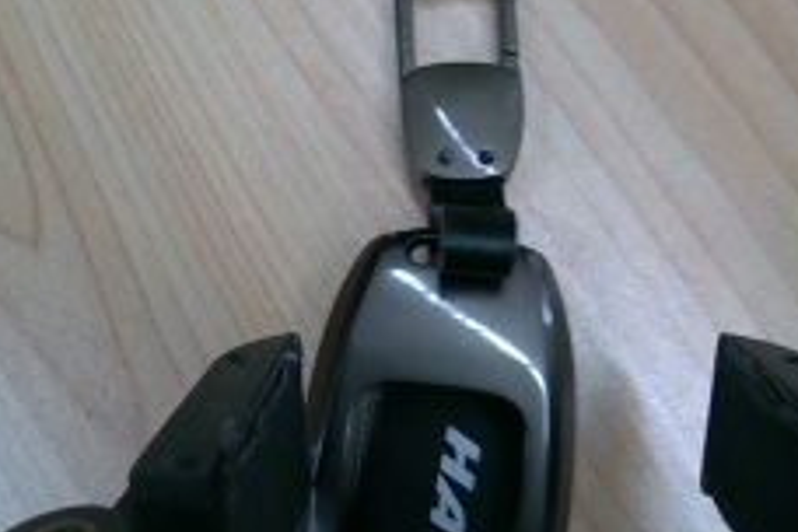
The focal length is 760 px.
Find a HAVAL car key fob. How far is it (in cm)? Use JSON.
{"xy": [442, 390], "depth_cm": 11.2}
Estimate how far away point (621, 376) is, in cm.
13.0
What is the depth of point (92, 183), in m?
0.134
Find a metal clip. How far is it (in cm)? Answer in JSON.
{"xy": [463, 96], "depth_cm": 12.7}
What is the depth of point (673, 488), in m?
0.128
